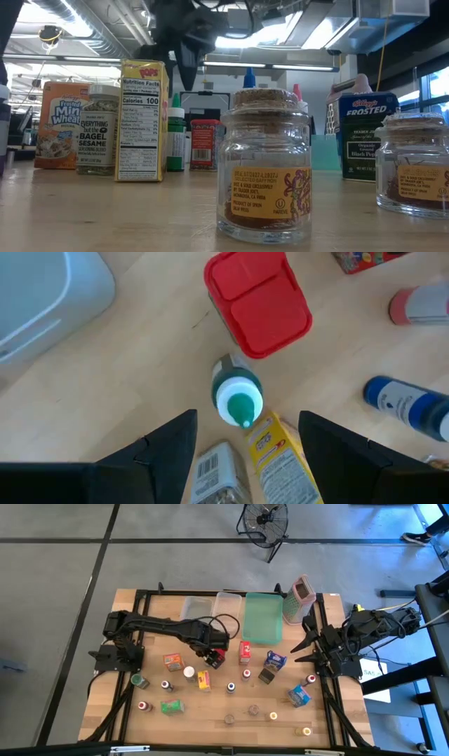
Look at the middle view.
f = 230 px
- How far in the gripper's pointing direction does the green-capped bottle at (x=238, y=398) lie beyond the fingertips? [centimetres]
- 2.0 cm
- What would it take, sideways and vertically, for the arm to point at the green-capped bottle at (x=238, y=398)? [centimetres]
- left 0.3 cm, up 0.3 cm
